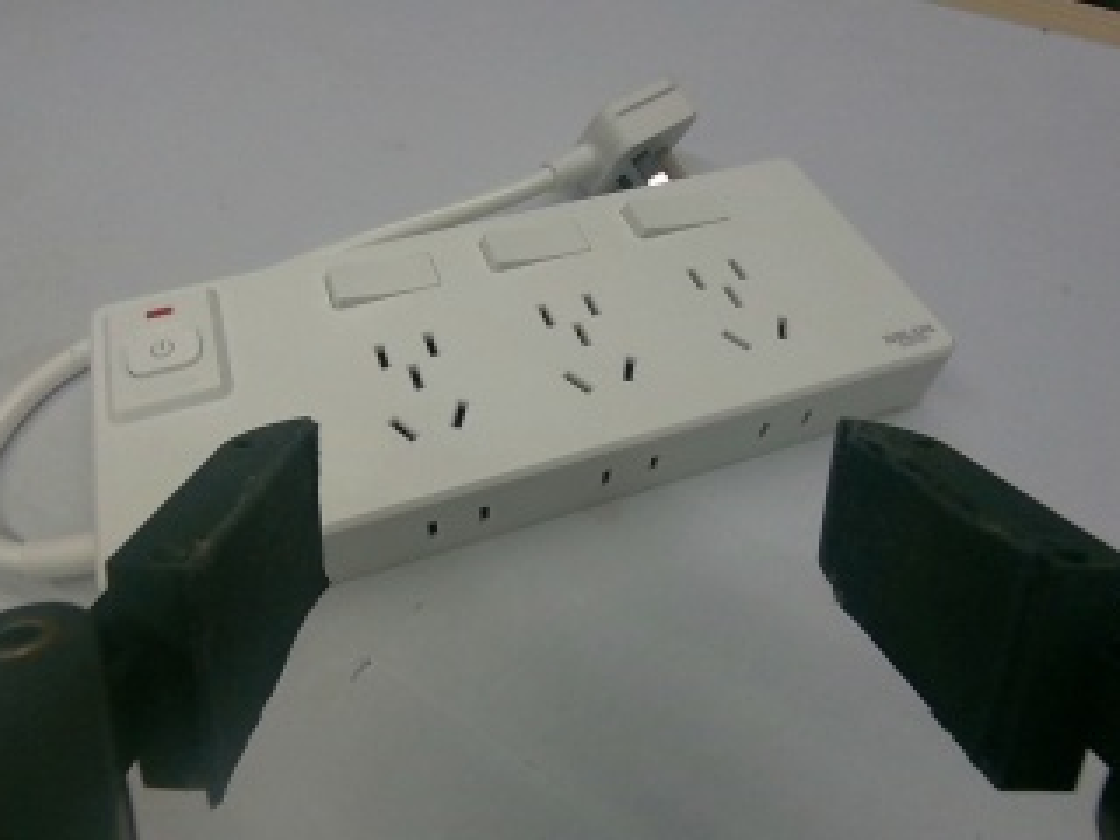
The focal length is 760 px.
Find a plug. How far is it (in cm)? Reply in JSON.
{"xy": [635, 131], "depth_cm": 23.7}
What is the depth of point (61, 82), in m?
0.310
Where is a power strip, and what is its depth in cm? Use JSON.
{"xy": [537, 358], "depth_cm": 19.2}
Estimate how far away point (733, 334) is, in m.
0.197
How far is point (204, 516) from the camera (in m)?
0.074
